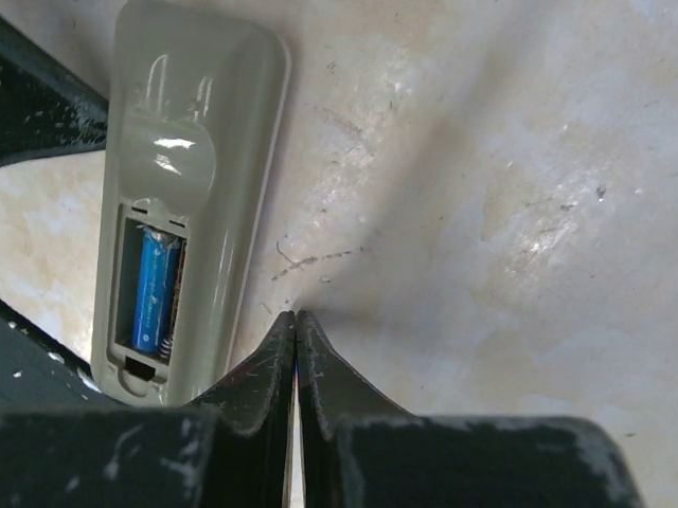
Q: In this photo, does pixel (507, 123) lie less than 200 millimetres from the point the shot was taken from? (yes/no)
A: Yes.
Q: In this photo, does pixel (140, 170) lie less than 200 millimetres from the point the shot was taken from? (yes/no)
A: Yes.
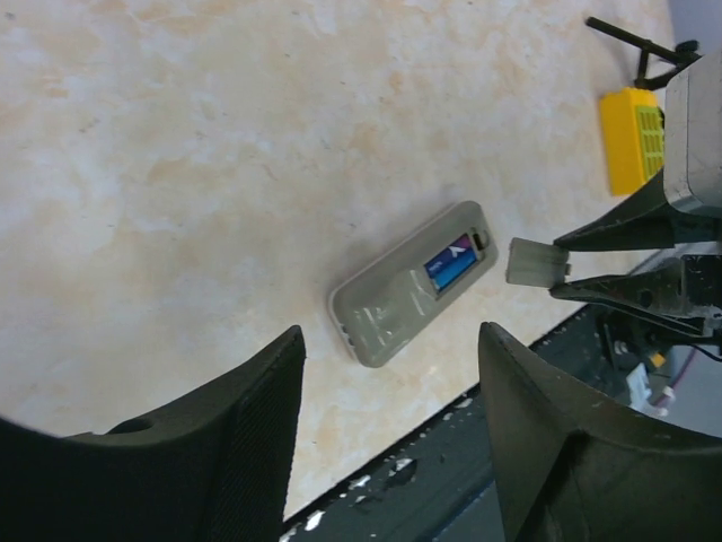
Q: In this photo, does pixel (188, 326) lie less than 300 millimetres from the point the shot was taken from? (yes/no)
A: Yes.
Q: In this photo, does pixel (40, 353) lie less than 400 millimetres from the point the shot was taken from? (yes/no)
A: Yes.
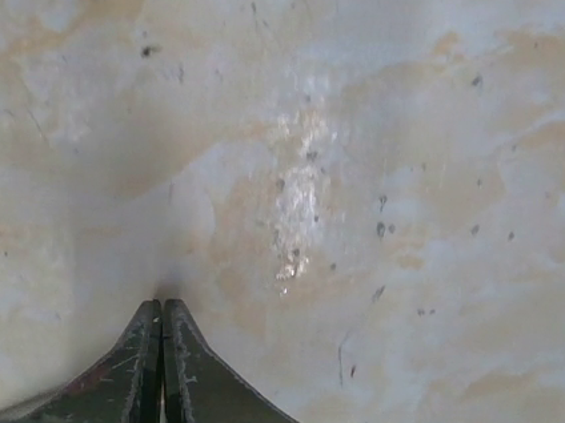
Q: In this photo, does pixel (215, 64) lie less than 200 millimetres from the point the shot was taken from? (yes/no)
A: Yes.
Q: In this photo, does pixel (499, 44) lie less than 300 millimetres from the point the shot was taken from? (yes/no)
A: Yes.
